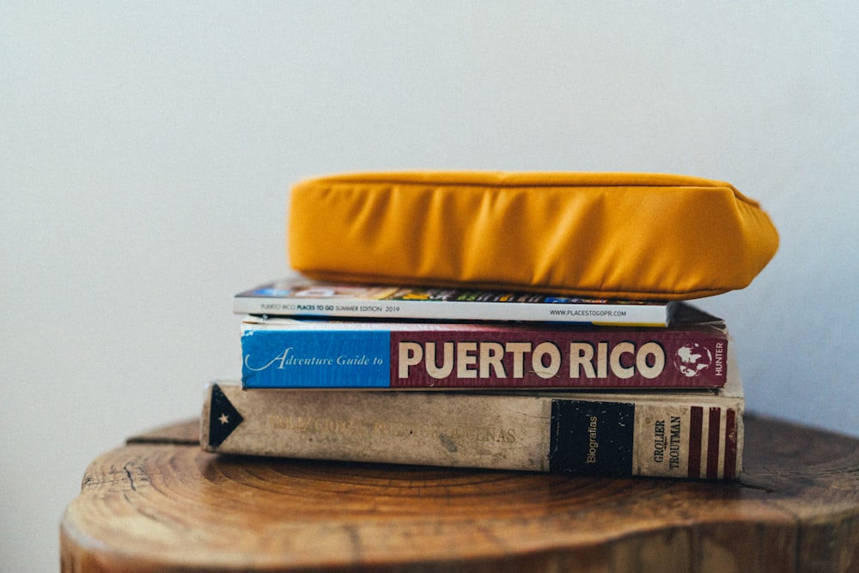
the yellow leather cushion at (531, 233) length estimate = 8.9 in
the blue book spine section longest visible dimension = 2.5 in
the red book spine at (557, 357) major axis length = 5.8 in
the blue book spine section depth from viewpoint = 17.3 in
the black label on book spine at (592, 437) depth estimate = 17.3 in
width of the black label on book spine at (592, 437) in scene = 1.4 in
